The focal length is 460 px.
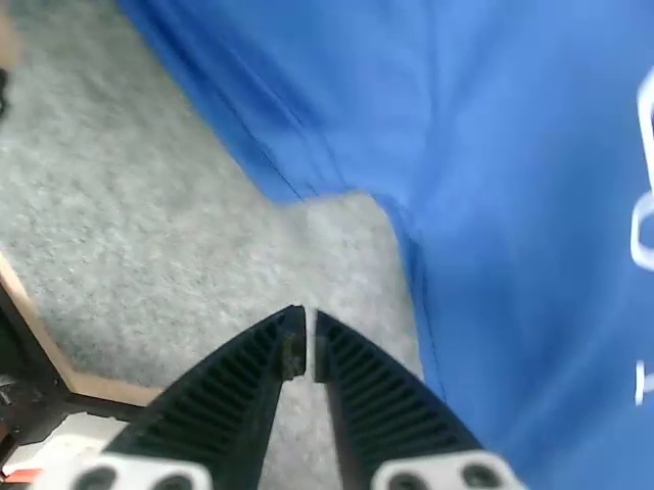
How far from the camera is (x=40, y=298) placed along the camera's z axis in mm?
205

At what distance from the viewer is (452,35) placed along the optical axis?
163 mm

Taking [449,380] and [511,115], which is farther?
[449,380]

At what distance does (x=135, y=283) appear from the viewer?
7.97 inches

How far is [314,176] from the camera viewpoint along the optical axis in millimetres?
183

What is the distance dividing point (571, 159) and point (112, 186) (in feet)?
0.595

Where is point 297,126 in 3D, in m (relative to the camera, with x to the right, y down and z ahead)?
(-0.015, -0.046, 0.175)

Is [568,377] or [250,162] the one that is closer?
[250,162]

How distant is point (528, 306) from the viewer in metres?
0.208

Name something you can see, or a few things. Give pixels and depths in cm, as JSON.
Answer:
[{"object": "blue shirt", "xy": [511, 174], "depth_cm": 18.3}]

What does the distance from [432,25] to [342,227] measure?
0.269ft

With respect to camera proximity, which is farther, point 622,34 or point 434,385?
point 434,385

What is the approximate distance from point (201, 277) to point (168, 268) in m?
0.015

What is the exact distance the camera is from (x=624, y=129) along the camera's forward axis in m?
0.176

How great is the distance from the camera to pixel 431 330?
21.3 centimetres

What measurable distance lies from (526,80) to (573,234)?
0.222 ft

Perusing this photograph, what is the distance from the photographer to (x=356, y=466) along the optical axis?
0.080m

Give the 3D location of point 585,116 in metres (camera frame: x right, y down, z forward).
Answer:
(0.094, -0.049, 0.174)
